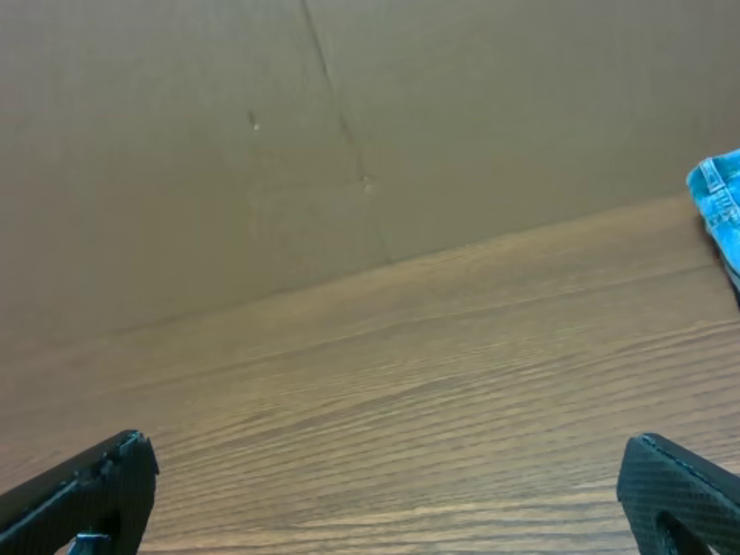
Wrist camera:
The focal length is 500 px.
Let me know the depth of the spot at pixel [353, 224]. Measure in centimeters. 63.2 centimeters
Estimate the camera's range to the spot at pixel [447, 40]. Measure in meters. 0.522 meters
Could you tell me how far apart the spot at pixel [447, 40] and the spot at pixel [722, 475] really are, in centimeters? 53.0 centimeters
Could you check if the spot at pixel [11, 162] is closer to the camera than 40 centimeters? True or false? false
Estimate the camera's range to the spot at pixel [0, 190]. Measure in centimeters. 66.2 centimeters
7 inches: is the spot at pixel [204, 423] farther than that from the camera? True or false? true
